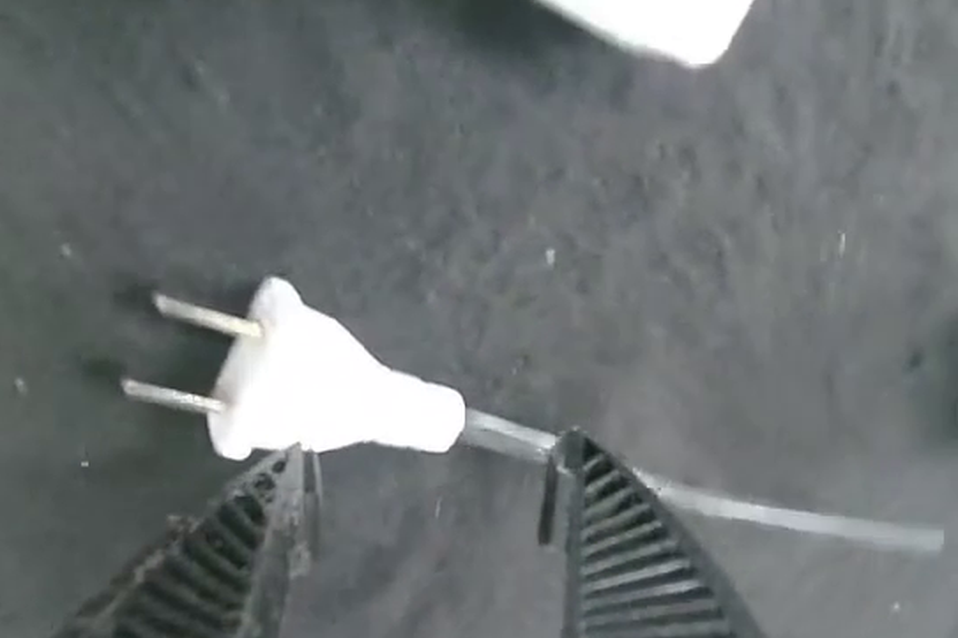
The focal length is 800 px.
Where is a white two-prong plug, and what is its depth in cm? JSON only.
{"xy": [299, 382], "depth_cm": 11.3}
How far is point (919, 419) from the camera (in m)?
0.20
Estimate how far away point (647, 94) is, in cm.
12.2
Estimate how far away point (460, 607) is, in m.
0.17
